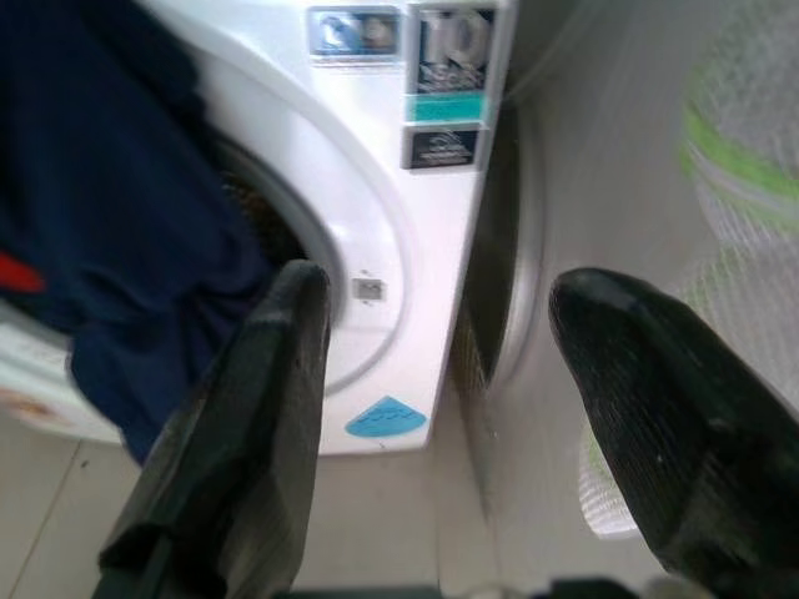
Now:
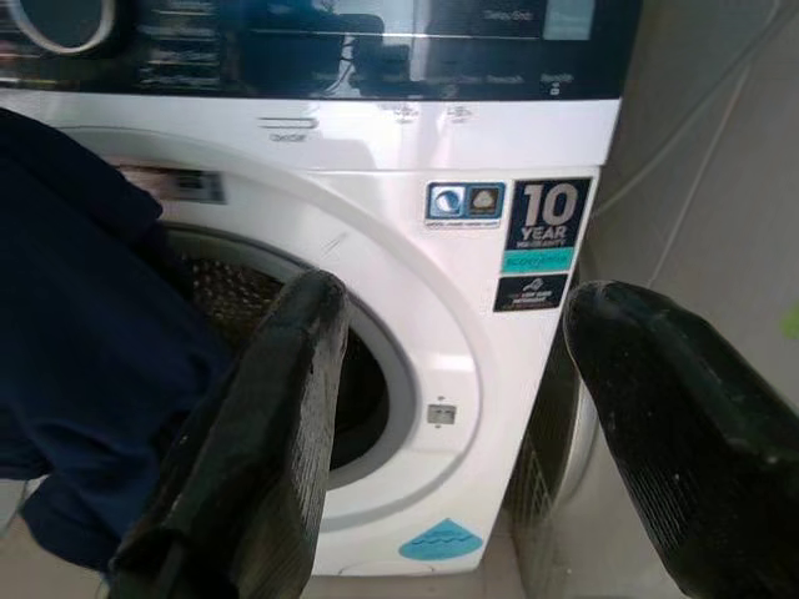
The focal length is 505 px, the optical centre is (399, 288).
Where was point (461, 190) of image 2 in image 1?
[346, 16]
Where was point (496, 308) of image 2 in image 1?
[406, 165]
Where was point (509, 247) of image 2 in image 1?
[412, 90]
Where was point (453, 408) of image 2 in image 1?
[379, 282]
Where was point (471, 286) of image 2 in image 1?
[377, 140]
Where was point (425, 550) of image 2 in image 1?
[370, 428]
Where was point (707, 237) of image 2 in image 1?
[639, 87]
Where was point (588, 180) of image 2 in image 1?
[493, 5]
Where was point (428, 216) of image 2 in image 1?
[314, 50]
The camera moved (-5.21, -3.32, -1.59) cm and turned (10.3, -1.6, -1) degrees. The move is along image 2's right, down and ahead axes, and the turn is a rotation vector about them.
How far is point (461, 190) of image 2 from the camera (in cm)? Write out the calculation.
In image 1: (346, 16)
Lens distortion: small
With the camera's turn undone = (346, 16) rotated by (-10.3, 1.6, 1) degrees = (367, 124)
Parallax in x = 367 - 461 = -94 px
Pixels from centre = 367 - 399 = -32 px
Depth = (focal length * move right - pixels from centre * move ahead) / parallax = (505 * (-5.21) - (-32) * (-1.59)) / (-94) = (-2631.05 - 50.88) / (-94) = -2681.93 / (-94) = 28.5 cm
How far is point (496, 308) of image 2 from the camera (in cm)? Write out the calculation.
In image 1: (406, 165)
Lens distortion: small
With the camera's turn undone = (406, 165) rotated by (-10.3, 1.6, 1) degrees = (421, 258)
Parallax in x = 421 - 496 = -75 px
Pixels from centre = 421 - 399 = 22 px
Depth = (focal length * move right - pixels from centre * move ahead) / parallax = (505 * (-5.21) - 22 * (-1.59)) / (-75) = (-2631.05 - (-34.98)) / (-75) = -2596.07 / (-75) = 34.6 cm
